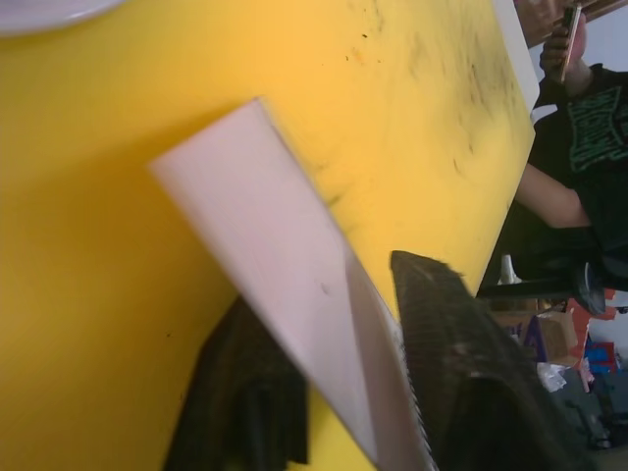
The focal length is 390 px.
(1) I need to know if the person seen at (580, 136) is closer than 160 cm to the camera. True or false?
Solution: True
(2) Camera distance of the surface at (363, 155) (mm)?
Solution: Around 131 mm
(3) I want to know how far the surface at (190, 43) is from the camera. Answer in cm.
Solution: Around 8.4 cm
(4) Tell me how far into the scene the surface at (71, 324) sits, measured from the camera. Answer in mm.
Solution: Around 61 mm
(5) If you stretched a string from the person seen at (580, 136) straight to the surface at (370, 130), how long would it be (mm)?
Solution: Around 956 mm
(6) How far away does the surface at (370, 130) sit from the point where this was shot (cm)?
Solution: Around 13.7 cm
